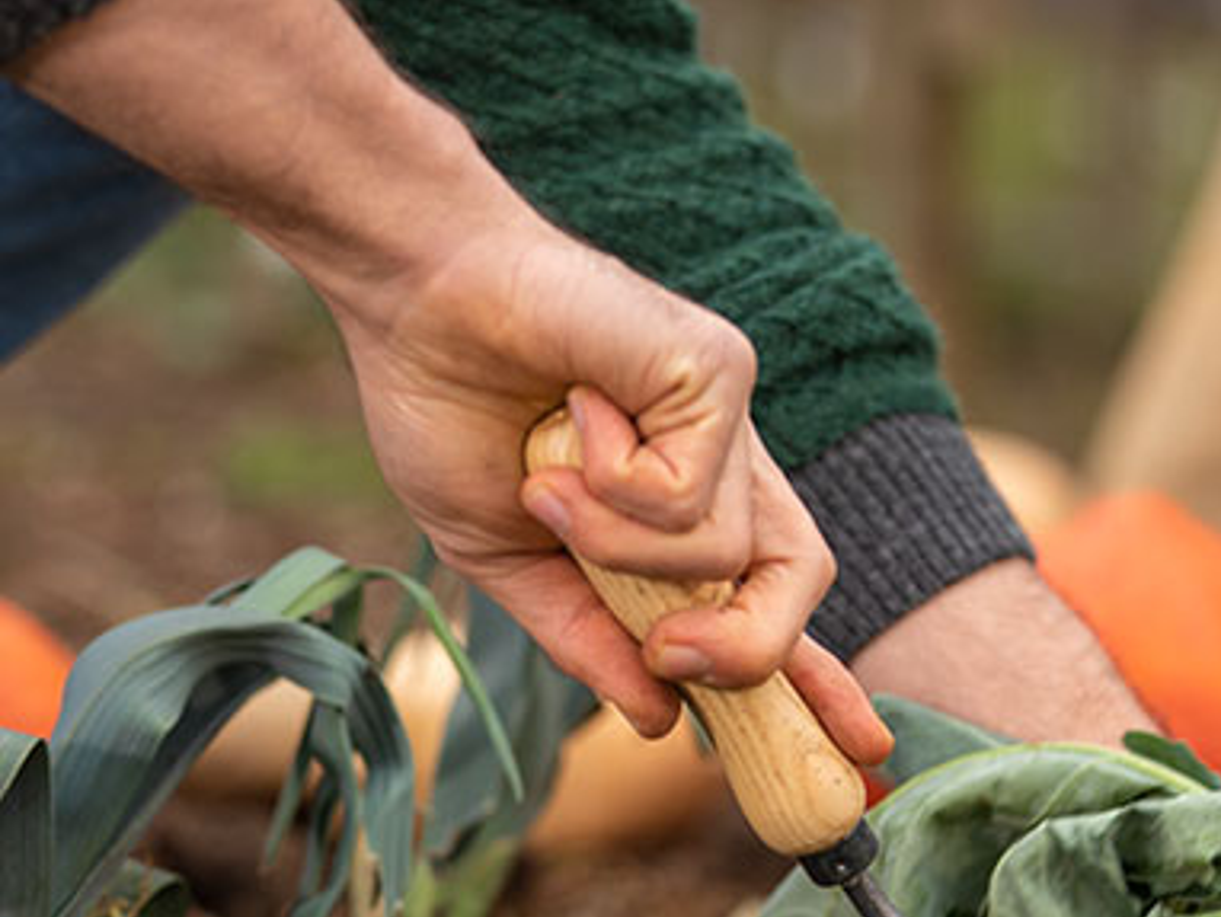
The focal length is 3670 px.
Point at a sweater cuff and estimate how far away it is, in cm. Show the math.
Location: (902, 522)
Edges: (826, 647), (960, 429)
Size in pixels = √((960 - 826)² + (647 - 429)²) = 256 px
Real size ≈ 6.2 cm
Depth = focal length · real size / size in pixels = 3670 · 6.2 / 256 = 88.9 cm
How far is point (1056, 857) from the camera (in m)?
0.798
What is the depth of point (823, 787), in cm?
76.6
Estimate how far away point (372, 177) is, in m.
0.765
